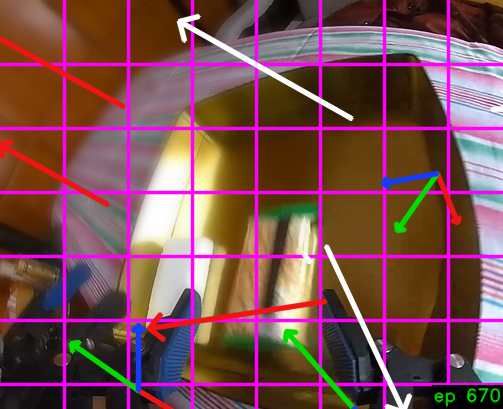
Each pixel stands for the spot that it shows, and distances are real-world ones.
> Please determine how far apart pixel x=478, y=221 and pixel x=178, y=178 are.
30 cm
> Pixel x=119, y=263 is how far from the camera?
32 cm
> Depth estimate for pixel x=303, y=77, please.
24 cm
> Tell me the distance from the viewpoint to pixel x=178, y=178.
30 cm
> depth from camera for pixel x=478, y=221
14 cm
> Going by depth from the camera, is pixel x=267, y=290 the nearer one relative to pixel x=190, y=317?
no
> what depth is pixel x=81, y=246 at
40 cm
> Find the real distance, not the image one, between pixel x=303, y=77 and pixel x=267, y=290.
21 cm
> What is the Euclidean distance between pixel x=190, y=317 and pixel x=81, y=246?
41 cm
